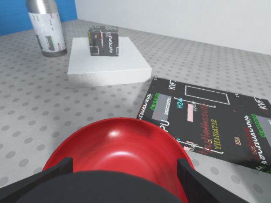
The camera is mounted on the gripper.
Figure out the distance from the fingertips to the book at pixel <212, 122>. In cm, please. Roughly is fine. Around 16 centimetres, I'd say.
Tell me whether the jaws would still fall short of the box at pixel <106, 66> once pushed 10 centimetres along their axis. Yes
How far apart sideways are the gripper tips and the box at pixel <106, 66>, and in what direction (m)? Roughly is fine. Looks like 0.05 metres to the left.
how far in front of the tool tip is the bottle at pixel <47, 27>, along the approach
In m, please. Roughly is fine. Around 0.24 metres to go.
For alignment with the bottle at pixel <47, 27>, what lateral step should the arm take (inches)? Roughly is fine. 8 inches to the left, approximately.
